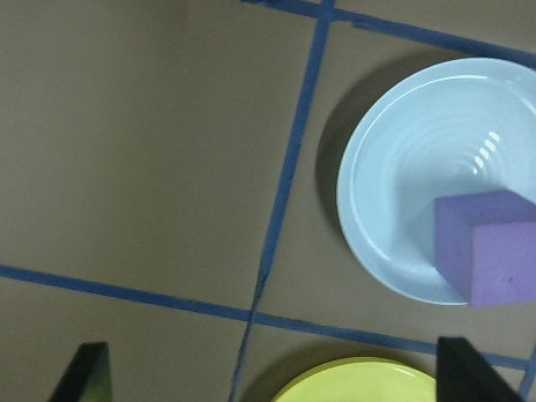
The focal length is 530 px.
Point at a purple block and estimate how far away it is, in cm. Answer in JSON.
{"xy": [498, 243], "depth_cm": 35.8}
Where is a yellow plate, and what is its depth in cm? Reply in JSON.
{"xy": [344, 396], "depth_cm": 43.9}
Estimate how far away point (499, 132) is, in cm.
39.3
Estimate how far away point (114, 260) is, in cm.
41.4
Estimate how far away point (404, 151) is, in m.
0.40
